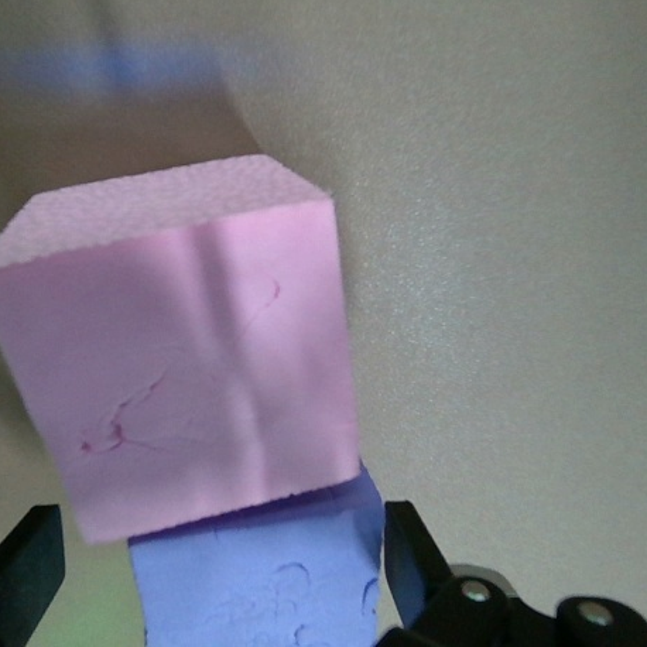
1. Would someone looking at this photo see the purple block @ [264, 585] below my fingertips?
Yes
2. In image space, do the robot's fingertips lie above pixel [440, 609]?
Yes
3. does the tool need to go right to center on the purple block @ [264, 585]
Yes
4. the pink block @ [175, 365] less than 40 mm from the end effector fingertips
No
